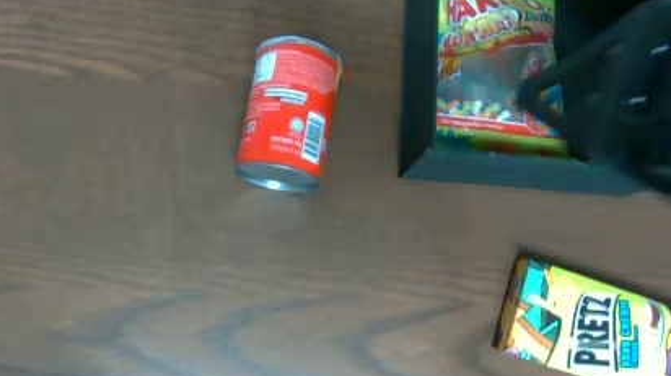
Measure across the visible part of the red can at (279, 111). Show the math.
Physical size ≈ 6.4 cm
Opposite edges: (248, 106), (332, 121)
Apparent size = √((332 − 248)² + (121 − 106)²) = 85 px
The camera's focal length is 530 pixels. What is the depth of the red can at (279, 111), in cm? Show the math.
Depth = focal length × physical size / apparent size = 530 × 6.4 / 85 = 39.9 cm
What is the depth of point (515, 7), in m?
0.441
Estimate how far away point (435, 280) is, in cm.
44.7
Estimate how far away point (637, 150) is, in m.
0.215
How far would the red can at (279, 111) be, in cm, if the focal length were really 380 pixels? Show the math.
Depth = focal length × physical size / apparent size = 380 × 6.4 / 85 = 28.6 cm
